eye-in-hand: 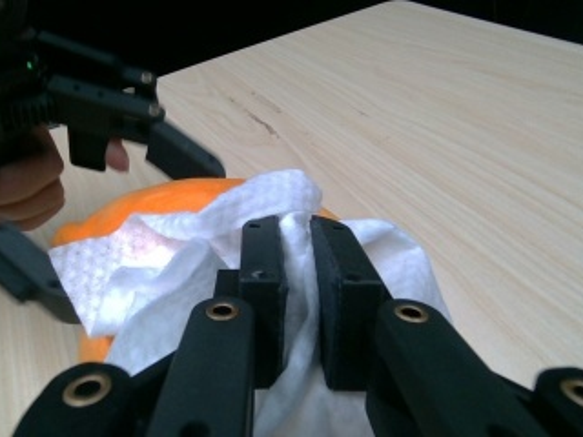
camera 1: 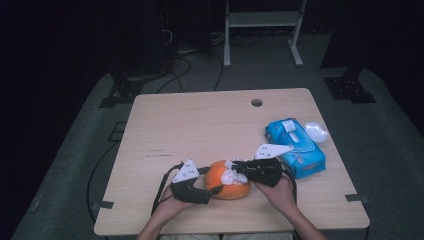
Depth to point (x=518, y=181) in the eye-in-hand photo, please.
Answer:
Approx. 29.3 centimetres.
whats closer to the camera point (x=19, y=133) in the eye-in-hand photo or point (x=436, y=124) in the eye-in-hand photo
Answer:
Point (x=19, y=133) in the eye-in-hand photo.
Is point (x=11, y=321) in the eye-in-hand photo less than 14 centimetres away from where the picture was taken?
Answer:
No.
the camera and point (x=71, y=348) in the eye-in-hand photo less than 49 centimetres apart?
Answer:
Yes.
